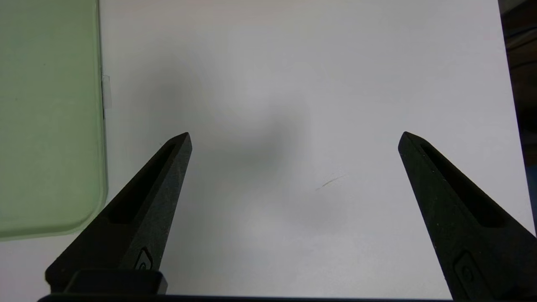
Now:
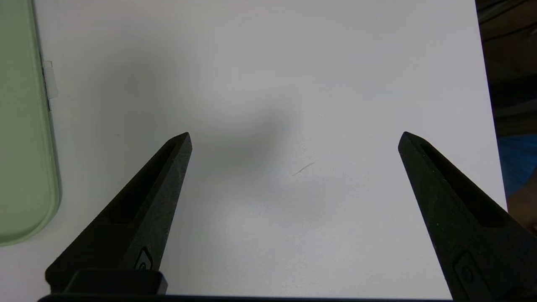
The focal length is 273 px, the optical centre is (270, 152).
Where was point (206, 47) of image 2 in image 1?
[243, 67]
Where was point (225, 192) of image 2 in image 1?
[252, 200]
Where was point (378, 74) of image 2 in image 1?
[401, 97]
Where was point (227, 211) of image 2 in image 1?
[253, 218]
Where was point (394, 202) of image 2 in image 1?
[414, 220]
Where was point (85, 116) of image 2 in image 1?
[133, 124]
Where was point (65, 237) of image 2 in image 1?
hidden
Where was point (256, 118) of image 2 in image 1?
[284, 134]
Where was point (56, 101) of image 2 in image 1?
[110, 110]
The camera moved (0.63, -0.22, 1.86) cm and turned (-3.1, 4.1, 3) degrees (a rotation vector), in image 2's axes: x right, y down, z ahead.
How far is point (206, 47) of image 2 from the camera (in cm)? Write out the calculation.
Same point in image 1: (243, 67)
Lens distortion: small
Without the rotation = (243, 67) rotated by (3.1, -4.1, -3) degrees = (217, 52)
Parallax in x = 217 - 206 = 11 px
Pixels from centre = 217 - 270 = -53 px
Depth = (focal length * move right - pixels from centre * move ahead) / parallax = (273 * 0.63 - (-53) * 1.86) / 11 = (171.99 - (-98.58)) / 11 = 270.57 / 11 = 24.6 cm
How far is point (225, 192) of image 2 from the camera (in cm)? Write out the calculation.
Same point in image 1: (252, 200)
Lens distortion: small
Without the rotation = (252, 200) rotated by (3.1, -4.1, -3) degrees = (235, 187)
Parallax in x = 235 - 225 = 10 px
Pixels from centre = 235 - 270 = -35 px
Depth = (focal length * move right - pixels from centre * move ahead) / parallax = (273 * 0.63 - (-35) * 1.86) / 10 = (171.99 - (-65.1)) / 10 = 237.09 / 10 = 23.7 cm
